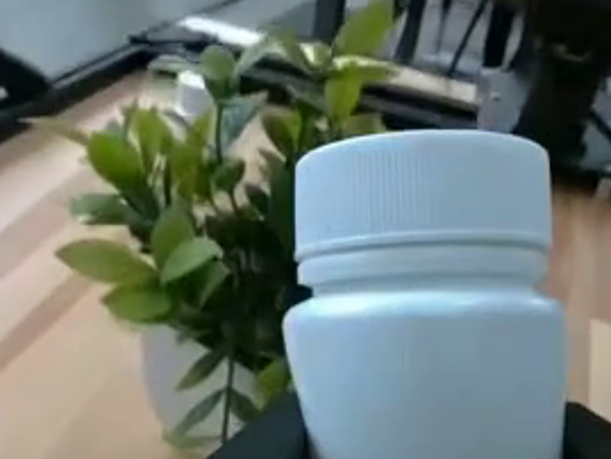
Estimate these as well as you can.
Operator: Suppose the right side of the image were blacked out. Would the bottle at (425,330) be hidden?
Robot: Yes.
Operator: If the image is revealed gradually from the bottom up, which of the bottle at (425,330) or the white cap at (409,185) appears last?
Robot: The white cap.
